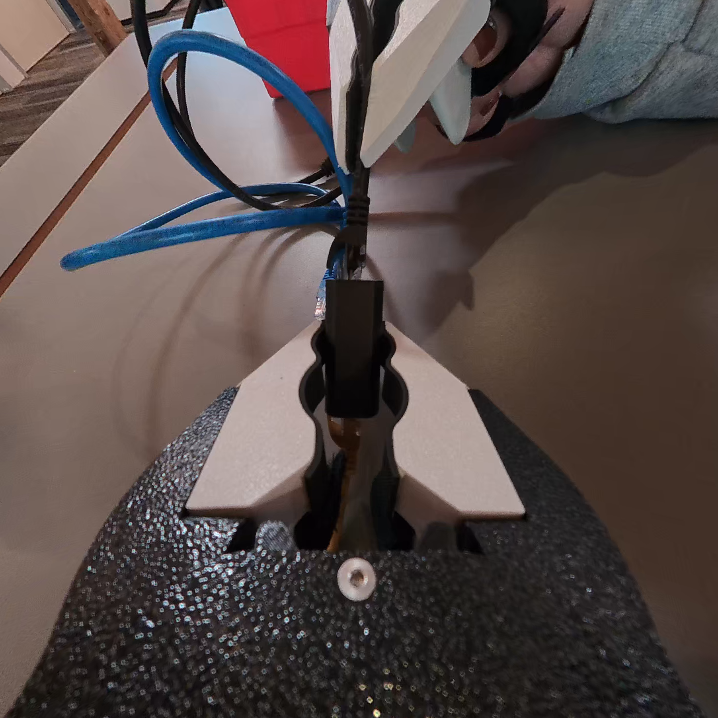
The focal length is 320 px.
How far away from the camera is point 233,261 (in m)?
0.232

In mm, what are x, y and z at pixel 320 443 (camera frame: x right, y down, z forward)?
(-10, 20, 77)

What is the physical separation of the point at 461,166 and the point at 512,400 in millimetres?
178

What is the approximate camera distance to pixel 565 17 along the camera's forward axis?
0.517 feet

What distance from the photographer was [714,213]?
17.8 cm

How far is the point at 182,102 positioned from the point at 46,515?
0.281 meters

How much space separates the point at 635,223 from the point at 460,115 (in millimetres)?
123

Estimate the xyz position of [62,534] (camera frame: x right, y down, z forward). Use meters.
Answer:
(-0.152, 0.090, 0.162)

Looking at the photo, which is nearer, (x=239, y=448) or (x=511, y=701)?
(x=511, y=701)

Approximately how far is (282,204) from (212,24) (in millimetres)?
483

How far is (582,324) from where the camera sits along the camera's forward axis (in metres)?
0.163

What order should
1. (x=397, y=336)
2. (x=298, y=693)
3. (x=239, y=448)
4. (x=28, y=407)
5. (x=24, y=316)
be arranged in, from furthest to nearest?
(x=24, y=316) → (x=28, y=407) → (x=397, y=336) → (x=239, y=448) → (x=298, y=693)

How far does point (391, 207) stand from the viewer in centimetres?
22.8

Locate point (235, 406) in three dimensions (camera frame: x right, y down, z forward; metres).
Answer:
(-0.034, 0.013, 0.087)

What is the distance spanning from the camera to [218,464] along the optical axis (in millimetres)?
71

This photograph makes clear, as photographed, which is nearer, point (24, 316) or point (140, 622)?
point (140, 622)

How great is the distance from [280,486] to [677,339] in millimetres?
188

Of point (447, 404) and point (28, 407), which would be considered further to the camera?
point (28, 407)

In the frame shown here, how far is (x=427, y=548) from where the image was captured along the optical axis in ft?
0.188

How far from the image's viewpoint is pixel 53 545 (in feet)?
0.523

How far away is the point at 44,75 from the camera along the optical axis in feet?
9.436

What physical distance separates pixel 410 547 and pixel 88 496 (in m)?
0.169

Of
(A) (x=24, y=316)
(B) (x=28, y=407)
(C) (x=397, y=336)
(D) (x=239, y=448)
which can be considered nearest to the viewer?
(D) (x=239, y=448)
